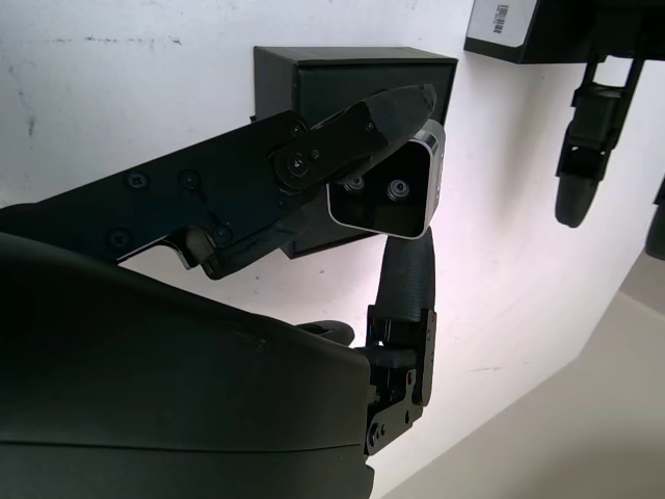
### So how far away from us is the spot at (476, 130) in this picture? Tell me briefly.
About 285 millimeters.

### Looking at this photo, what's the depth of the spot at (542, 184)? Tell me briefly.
The depth is 377 millimeters.

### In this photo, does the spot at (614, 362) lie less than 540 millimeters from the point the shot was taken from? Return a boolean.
false

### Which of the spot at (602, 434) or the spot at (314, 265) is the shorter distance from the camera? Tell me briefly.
It looks like the spot at (314, 265) is nearer.

